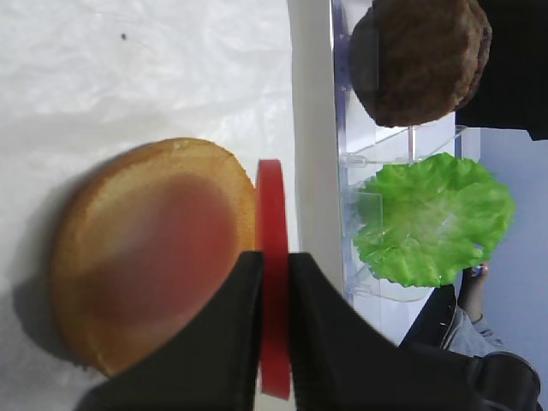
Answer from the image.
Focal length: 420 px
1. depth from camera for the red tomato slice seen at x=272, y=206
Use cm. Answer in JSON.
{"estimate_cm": 12.0}
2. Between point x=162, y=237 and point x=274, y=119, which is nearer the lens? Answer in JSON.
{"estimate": "point x=162, y=237"}
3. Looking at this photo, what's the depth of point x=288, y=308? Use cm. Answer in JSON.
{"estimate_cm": 10.7}
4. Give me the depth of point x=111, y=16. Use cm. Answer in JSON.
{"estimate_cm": 15.2}
